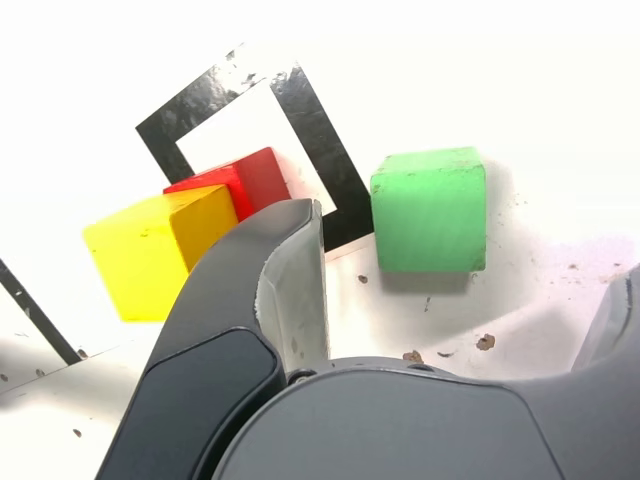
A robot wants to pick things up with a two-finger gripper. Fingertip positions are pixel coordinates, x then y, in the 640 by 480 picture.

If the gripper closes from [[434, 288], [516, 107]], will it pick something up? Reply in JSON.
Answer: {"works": true}

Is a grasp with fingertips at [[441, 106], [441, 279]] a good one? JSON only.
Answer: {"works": true}

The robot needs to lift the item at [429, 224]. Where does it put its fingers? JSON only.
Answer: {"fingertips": [[357, 205], [509, 195]]}

